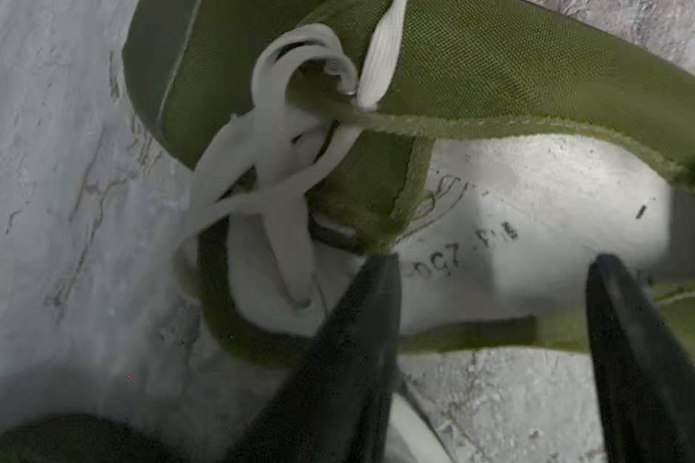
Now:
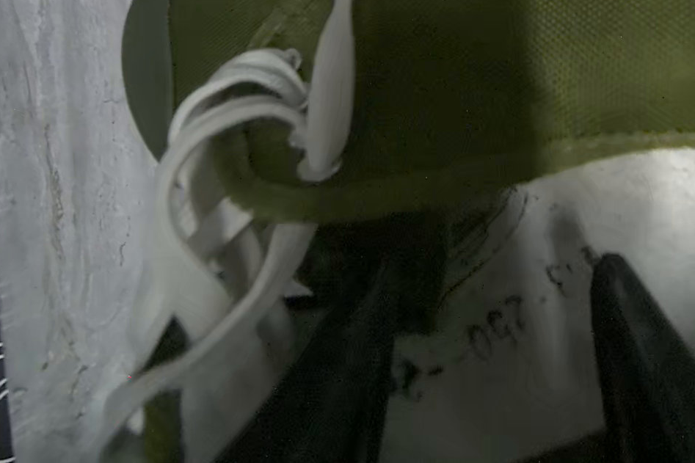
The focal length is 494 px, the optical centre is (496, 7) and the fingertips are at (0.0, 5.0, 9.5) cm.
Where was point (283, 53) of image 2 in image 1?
[335, 38]
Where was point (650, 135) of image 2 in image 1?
[574, 123]
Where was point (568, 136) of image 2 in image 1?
[527, 114]
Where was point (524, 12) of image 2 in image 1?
[504, 46]
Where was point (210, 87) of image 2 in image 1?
[294, 36]
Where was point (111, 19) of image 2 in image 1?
out of view
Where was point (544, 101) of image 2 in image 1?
[516, 92]
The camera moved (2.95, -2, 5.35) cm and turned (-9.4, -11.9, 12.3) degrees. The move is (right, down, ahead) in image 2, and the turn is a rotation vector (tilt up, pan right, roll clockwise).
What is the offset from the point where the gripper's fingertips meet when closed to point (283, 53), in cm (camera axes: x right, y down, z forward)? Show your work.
In image 1: (335, 38)
Lens distortion: small
Without the rotation = (335, 38) rotated by (9.4, 11.9, -12.3) degrees = (444, -21)
Disparity in x = 444 - 283 = 161 px
Pixels from centre = 444 - 496 = -52 px
Depth = (focal length * move right - pixels from centre * move ahead) / disparity = (494 * 2.95 - (-52) * 5.35) / 161 = (1457.3 - (-278.2)) / 161 = 1735.5 / 161 = 10.8 cm
Right of the camera = (x - centre x) * depth / focal length = (283 - 496) * 10.8 / 494 = -4.7 cm
Down from the camera = (y - centre y) * depth / focal length = (53 - 7) * 10.8 / 494 = 1.0 cm
Offset = (right, down, depth) - fingertips = (-4.7, 1.0, 10.8) - (0.0, 5.0, 9.5) = (-4.7, -4.0, 1.3) cm
Would the fingertips close on that exact spot? no
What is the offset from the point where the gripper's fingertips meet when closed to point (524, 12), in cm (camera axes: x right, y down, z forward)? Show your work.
In image 1: (504, 46)
Lens distortion: small
Without the rotation = (504, 46) rotated by (9.4, 11.9, -12.3) degrees = (608, -49)
Disparity in x = 608 - 524 = 84 px
Pixels from centre = 608 - 496 = 112 px
Depth = (focal length * move right - pixels from centre * move ahead) / disparity = (494 * 2.95 - 112 * 5.35) / 84 = (1457.3 - 599.2) / 84 = 858.1 / 84 = 10.2 cm
Right of the camera = (x - centre x) * depth / focal length = (524 - 496) * 10.2 / 494 = 0.6 cm
Down from the camera = (y - centre y) * depth / focal length = (12 - 7) * 10.2 / 494 = 0.1 cm
Offset = (right, down, depth) - fingertips = (0.6, 0.1, 10.2) - (0.0, 5.0, 9.5) = (0.6, -4.9, 0.7) cm
Would the fingertips close on that exact spot? no
